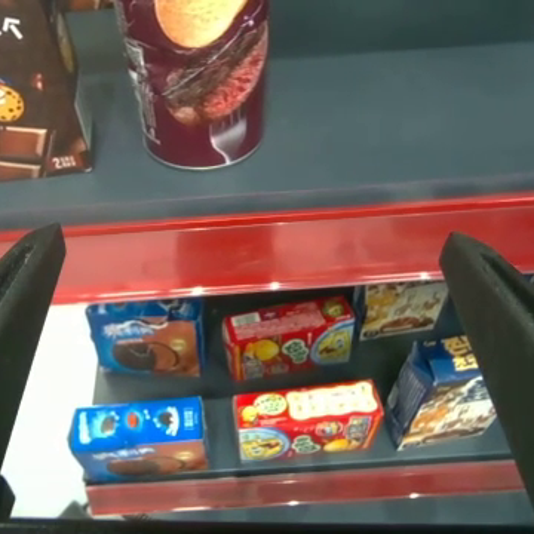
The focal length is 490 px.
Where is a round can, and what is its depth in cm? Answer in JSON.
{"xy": [195, 39], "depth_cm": 20.2}
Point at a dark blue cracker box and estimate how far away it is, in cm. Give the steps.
Location: (135, 439)
Opposite edges: (70, 447), (203, 434)
Size in pixels = √((203 - 70)² + (447 - 434)²) = 134 px
Real size ≈ 13.6 cm
Distance from the camera = focal length · real size / size in pixels = 490 · 13.6 / 134 = 49.7 cm
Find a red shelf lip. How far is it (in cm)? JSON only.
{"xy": [466, 476], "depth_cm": 55.7}
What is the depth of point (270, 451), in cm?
54.3
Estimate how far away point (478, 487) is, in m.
0.566
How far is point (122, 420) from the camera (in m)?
0.505
